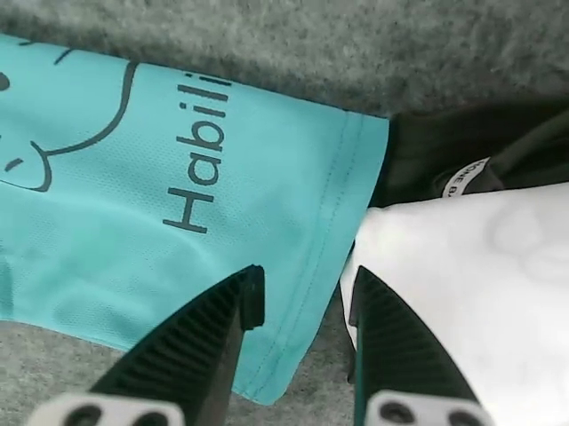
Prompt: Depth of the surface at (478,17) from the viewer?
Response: 15 centimetres

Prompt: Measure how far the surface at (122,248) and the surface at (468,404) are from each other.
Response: 16 centimetres

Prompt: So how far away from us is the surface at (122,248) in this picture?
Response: 19 centimetres

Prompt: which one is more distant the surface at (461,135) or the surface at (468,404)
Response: the surface at (461,135)

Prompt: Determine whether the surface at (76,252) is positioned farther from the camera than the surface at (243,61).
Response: yep

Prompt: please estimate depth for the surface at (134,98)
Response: 16 centimetres

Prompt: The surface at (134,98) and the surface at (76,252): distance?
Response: 8 centimetres

